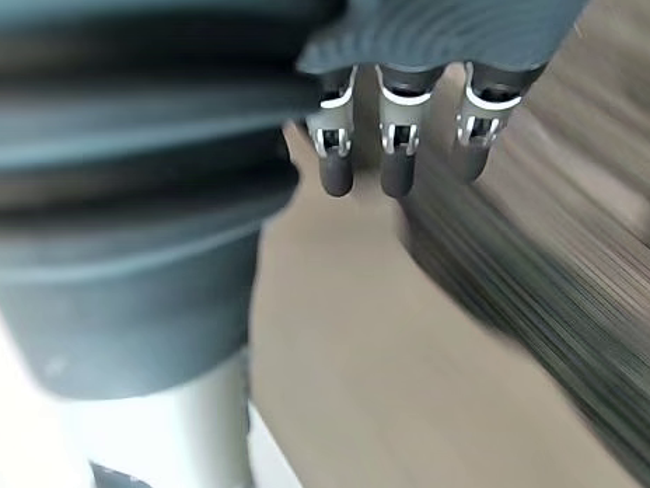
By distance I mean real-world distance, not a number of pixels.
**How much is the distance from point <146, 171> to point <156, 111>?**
10 mm

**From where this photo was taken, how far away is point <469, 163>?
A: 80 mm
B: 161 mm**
B

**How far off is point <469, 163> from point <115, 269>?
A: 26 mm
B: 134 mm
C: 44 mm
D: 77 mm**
B

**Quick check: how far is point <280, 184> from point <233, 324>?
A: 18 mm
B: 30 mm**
B

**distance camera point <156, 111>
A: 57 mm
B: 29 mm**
A

